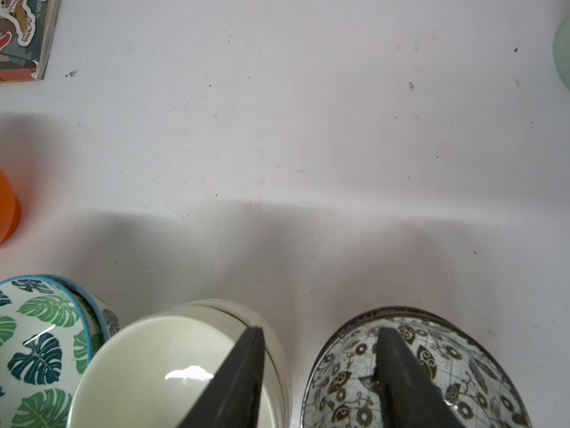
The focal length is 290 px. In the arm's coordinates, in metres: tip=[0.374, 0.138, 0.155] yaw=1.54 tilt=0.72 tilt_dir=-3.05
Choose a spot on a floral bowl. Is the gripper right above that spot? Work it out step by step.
Floral bowl: at (14, 353)
Where the gripper would land: (336, 292)
Offset right in the picture ≈ -0.244 m
Offset up in the picture ≈ -0.042 m
Picture right, in the arm's axes = (cos(yaw), sin(yaw)) = (cos(1.54), sin(1.54)) = (0.031, 1.000)
Picture up, in the arm's axes = (-sin(yaw), cos(yaw)) = (-1.000, 0.031)
Move = offset right × picture right + offset up × picture up = -0.244 × (0.031, 1.000) + (-0.042) × (-1.000, 0.031) = (0.034, -0.245) m
Goal = tip + move = (0.374, 0.138) + (0.034, -0.245) = (0.408, -0.107) m
Length of the move = √(0.034² + (-0.245)²) = 0.247 m
Lined up (within 0.02 m)? 0.247 ≥ 0.02, so no
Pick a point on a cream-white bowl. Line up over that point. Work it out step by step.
Cream-white bowl: at (151, 369)
Where the gripper would land: (336, 292)
Offset right in the picture ≈ -0.105 m
Offset up in the picture ≈ -0.034 m
Picture right, in the arm's axes = (cos(yaw), sin(yaw)) = (cos(1.54), sin(1.54)) = (0.031, 1.000)
Picture up, in the arm's axes = (-sin(yaw), cos(yaw)) = (-1.000, 0.031)
Move = offset right × picture right + offset up × picture up = -0.105 × (0.031, 1.000) + (-0.034) × (-1.000, 0.031) = (0.031, -0.106) m
Goal = tip + move = (0.374, 0.138) + (0.031, -0.106) = (0.405, 0.032) m
Length of the move = √(0.031² + (-0.106)²) = 0.110 m
Lined up already (within 0.02 m)? 0.110 ≥ 0.02, so no
